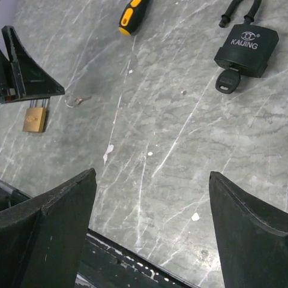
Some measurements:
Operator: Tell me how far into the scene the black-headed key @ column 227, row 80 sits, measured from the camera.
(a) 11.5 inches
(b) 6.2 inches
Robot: a
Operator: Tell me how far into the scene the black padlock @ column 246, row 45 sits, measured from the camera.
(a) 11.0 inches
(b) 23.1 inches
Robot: a
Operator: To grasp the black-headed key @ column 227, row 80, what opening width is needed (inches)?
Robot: 1.0 inches
